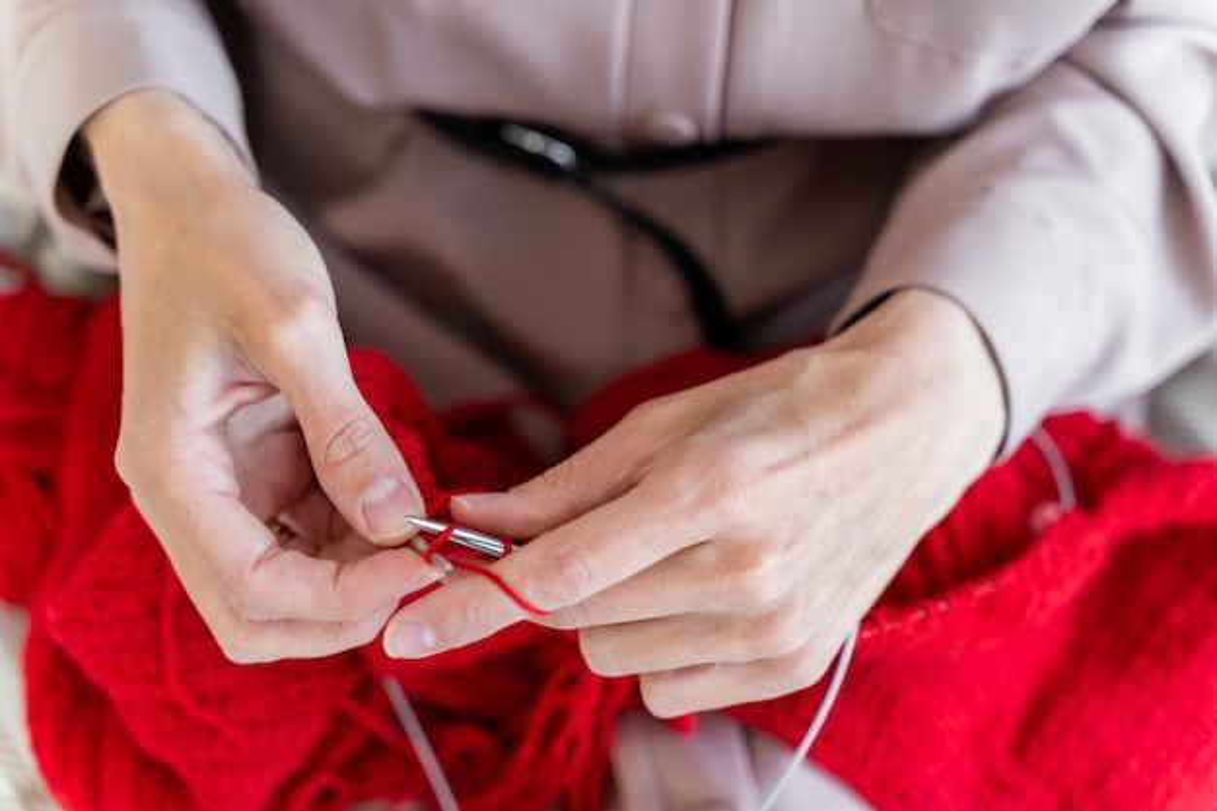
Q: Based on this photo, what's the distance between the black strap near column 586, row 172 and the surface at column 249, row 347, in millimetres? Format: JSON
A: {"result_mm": 180}
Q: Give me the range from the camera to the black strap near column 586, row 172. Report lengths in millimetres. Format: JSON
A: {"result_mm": 650}
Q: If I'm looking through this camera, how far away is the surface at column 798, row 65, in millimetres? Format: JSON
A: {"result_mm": 597}
